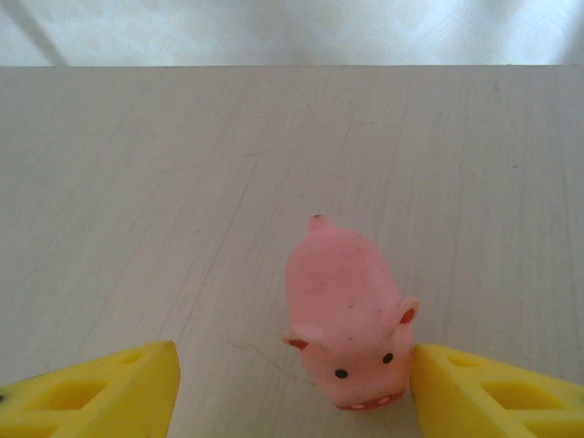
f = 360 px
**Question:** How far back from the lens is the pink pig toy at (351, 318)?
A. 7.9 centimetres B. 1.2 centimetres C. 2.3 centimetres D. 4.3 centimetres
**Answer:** A

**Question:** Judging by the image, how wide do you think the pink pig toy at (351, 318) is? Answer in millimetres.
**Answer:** 28 millimetres.

